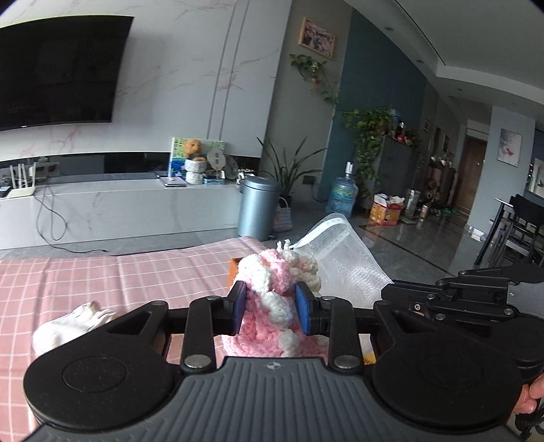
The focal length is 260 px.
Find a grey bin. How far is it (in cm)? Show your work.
Location: (259, 190)
Edges: (241, 205), (275, 211)
Size in the image = √((275 - 241)² + (211 - 205)²) = 35 px
True size ≈ 22.6 cm
Depth = focal length × true size / size in the image = 260 × 22.6 / 35 = 167.9 cm
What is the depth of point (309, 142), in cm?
224.6
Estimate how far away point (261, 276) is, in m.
0.139
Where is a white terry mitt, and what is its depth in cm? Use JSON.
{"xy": [76, 324], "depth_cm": 23.9}
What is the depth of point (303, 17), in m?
1.654
